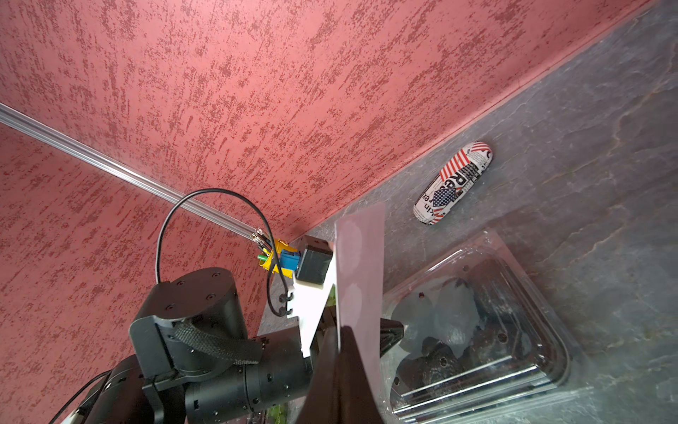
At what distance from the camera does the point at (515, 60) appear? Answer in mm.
413 mm
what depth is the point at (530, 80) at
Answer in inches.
16.3 in
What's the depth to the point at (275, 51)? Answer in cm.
45.1 cm
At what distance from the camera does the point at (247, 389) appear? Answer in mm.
200 mm
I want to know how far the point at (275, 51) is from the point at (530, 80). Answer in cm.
46.0 cm
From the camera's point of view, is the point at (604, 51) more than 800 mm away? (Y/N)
N
